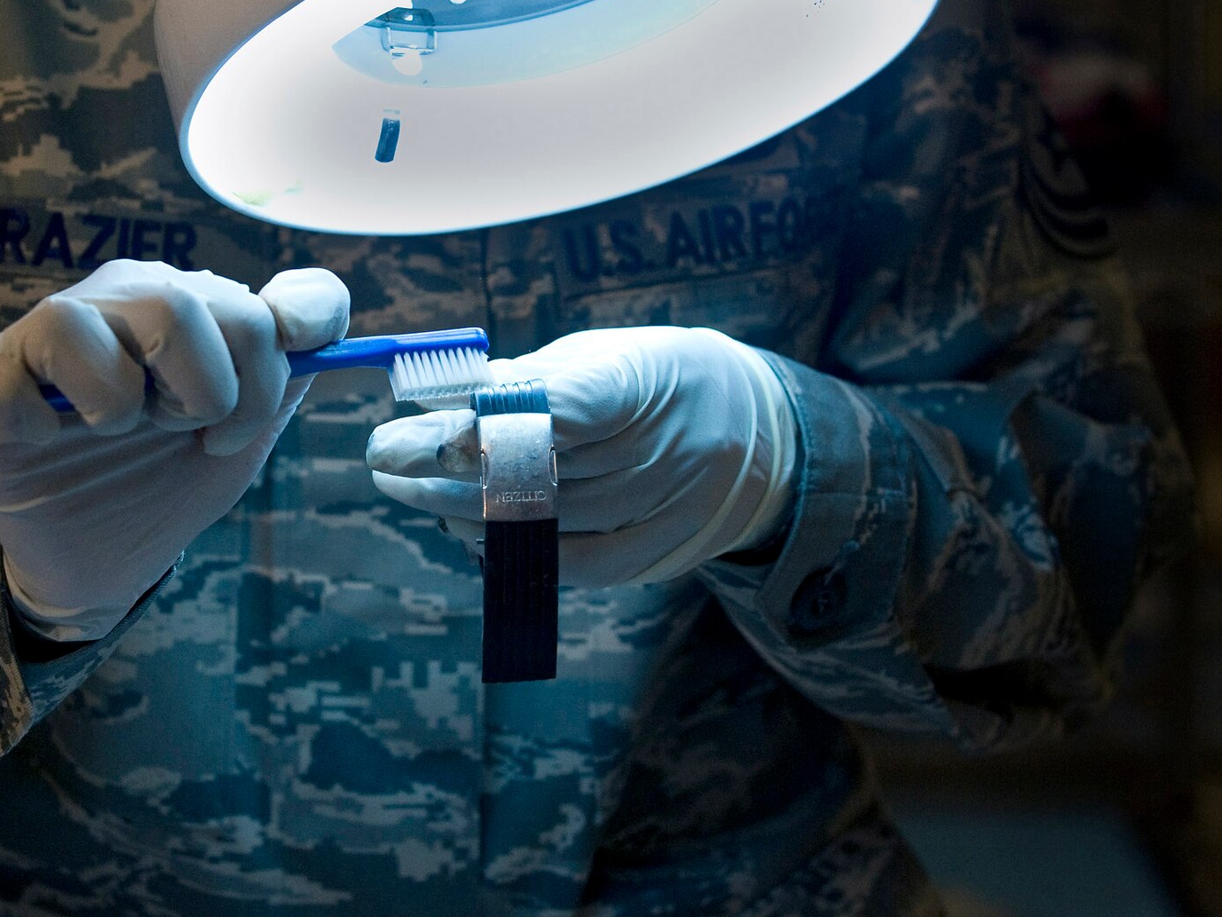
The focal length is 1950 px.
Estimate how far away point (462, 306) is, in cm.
86.8
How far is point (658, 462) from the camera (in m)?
0.741
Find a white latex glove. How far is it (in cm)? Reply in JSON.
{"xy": [622, 452], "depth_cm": 73.2}
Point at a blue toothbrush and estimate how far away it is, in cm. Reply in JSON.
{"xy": [397, 356], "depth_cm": 68.3}
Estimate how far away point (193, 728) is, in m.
0.867
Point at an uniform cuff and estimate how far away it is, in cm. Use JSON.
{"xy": [828, 521], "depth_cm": 79.3}
